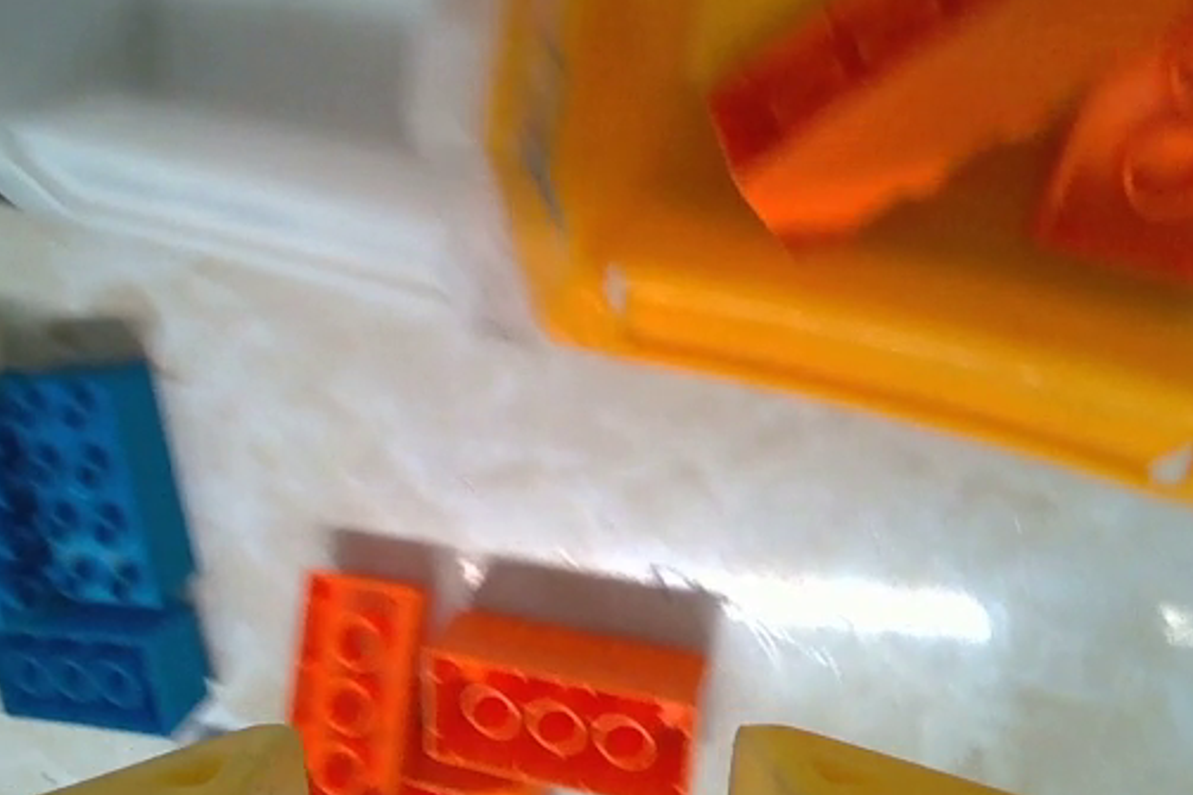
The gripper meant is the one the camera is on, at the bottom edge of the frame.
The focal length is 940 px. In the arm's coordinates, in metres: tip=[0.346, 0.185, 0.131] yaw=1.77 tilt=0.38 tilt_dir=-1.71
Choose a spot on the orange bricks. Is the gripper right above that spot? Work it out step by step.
Orange bricks: pixel (563, 720)
Going straight down, the gripper lands at: (712, 413)
Gap right in the picture ≈ -0.027 m
Gap up in the picture ≈ -0.072 m
Picture right, in the arm's axes = (cos(yaw), sin(yaw)) = (cos(1.77), sin(1.77)) = (-0.198, 0.980)
Picture up, in the arm's axes = (-sin(yaw), cos(yaw)) = (-0.980, -0.198)
Move = gap right · picture right + gap up · picture up = -0.027 · (-0.198, 0.980) + (-0.072) · (-0.980, -0.198) = (0.076, -0.012) m
New position = tip + move = (0.346, 0.185) + (0.076, -0.012) = (0.422, 0.173) m
Length of the move = √(0.076² + (-0.012)²) = 0.077 m
Lined up (within 0.02 m)? 0.077 ≥ 0.02, so no
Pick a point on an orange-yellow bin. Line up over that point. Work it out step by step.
Orange-yellow bin: pixel (869, 316)
Going straight down, the gripper lands at: (712, 413)
Gap right in the picture ≈ 0.029 m
Gap up in the picture ≈ 0.032 m
Picture right, in the arm's axes = (cos(yaw), sin(yaw)) = (cos(1.77), sin(1.77)) = (-0.198, 0.980)
Picture up, in the arm's axes = (-sin(yaw), cos(yaw)) = (-0.980, -0.198)
Move = gap right · picture right + gap up · picture up = 0.029 · (-0.198, 0.980) + 0.032 · (-0.980, -0.198) = (-0.037, 0.022) m
New position = tip + move = (0.346, 0.185) + (-0.037, 0.022) = (0.309, 0.207) m
Length of the move = √((-0.037)² + 0.022²) = 0.043 m
Lined up before the move (within 0.02 m)? 0.043 ≥ 0.02, so no
